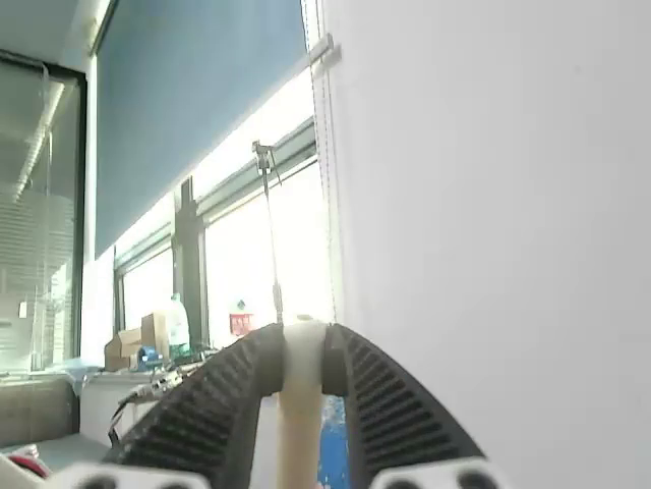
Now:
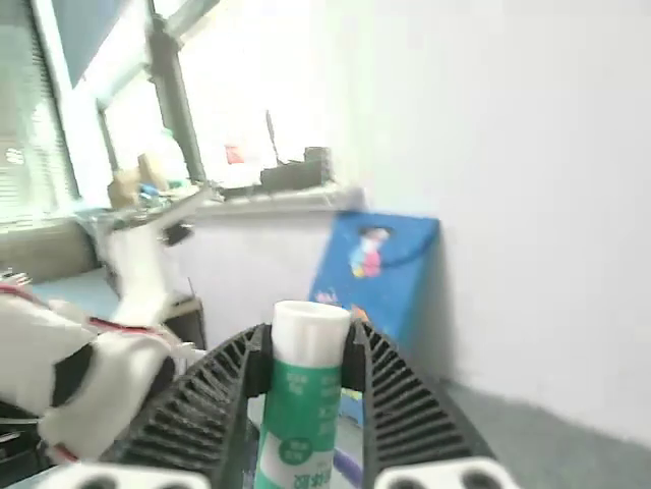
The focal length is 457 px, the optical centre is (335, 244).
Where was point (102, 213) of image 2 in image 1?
[94, 372]
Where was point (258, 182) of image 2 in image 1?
hidden
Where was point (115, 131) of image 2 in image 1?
[128, 294]
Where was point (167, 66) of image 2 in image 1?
[190, 240]
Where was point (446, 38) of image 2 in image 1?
[442, 239]
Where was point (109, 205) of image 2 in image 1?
[103, 364]
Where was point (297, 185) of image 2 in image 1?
hidden
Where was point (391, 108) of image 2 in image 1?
[392, 294]
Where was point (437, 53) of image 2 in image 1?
[435, 251]
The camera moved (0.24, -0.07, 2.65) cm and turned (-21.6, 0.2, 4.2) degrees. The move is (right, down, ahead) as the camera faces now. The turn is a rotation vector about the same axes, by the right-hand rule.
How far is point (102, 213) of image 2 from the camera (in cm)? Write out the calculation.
Same point in image 1: (94, 372)
Lens distortion: small
Corrected for the turn = (94, 372) rotated by (21.6, -0.2, -4.2) degrees = (105, 213)
Parallax in x = 105 − 102 = 3 px, too small to triangulate
Depth ≈ 181.3 cm
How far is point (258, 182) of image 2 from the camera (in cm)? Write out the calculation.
Same point in image 1: hidden, so can't triangulate
Depth ≈ 90.9 cm
